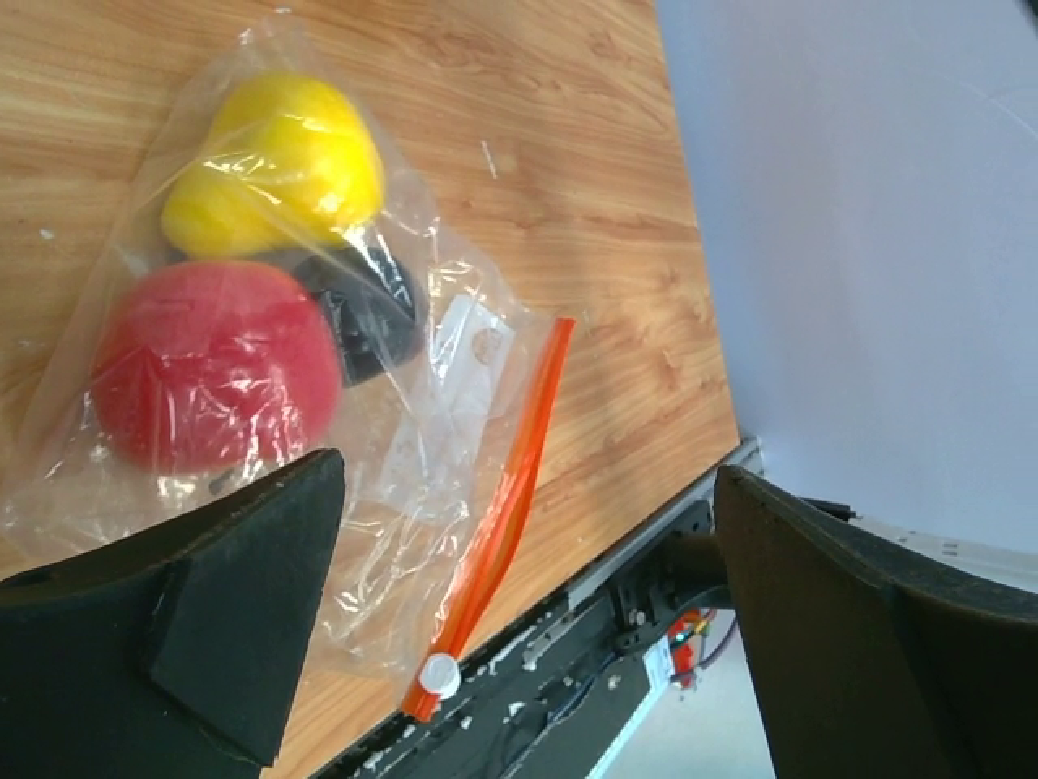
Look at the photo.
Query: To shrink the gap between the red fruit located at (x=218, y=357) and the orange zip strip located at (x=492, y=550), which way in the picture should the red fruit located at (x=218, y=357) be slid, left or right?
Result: right
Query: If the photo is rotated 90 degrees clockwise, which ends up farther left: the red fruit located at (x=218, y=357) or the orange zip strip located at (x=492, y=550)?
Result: the orange zip strip
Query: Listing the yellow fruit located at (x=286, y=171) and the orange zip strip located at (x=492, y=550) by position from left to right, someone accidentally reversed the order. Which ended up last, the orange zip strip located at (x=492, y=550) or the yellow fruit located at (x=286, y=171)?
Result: the yellow fruit
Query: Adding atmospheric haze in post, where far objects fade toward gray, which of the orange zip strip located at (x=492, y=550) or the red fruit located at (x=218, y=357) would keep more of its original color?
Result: the red fruit
